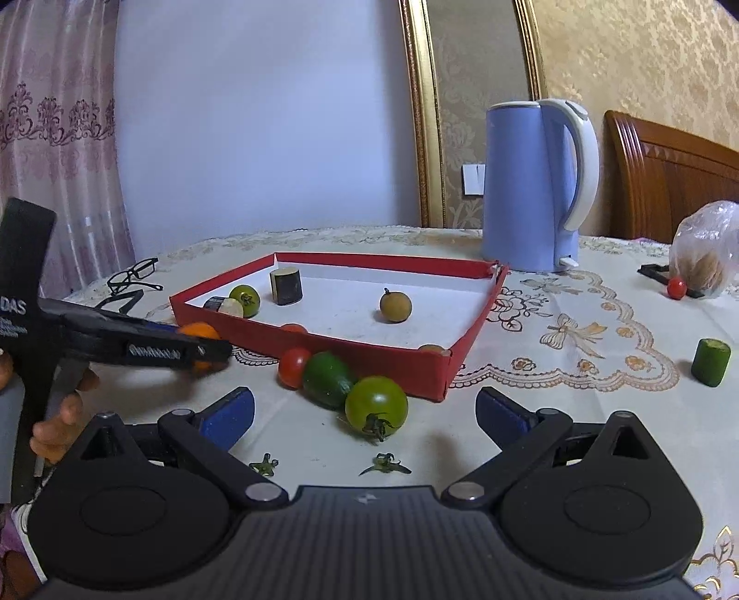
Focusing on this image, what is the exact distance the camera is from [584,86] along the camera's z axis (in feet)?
2.479

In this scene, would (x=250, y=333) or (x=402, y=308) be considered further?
(x=402, y=308)

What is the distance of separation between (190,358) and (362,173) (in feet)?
3.177

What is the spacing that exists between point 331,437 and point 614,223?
1124mm

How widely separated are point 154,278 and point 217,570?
680mm

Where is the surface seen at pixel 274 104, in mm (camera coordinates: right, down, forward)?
(-306, -681, 979)

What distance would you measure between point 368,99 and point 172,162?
0.772 m

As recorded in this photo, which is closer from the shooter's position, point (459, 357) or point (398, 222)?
point (459, 357)

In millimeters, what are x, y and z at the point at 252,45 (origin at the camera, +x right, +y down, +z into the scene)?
(-396, -920, 898)

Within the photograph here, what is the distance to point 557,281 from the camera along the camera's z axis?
0.376m

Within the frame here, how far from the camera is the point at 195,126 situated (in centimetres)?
103.3

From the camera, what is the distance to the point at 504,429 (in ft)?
0.340

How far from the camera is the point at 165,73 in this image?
0.952 metres

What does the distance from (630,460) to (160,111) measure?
1.527m

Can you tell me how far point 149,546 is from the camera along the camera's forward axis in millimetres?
36

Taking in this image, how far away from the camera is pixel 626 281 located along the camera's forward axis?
353mm

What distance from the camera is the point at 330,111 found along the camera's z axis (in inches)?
38.15

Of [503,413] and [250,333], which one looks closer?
[503,413]

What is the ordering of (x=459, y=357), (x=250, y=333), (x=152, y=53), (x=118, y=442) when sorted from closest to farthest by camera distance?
(x=118, y=442)
(x=459, y=357)
(x=250, y=333)
(x=152, y=53)

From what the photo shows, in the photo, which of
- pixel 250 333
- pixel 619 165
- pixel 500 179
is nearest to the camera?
pixel 250 333

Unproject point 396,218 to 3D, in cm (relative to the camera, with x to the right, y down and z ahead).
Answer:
(9.9, -28.8, 107.4)

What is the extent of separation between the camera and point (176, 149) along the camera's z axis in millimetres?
1073

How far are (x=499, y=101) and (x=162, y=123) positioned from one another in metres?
1.204
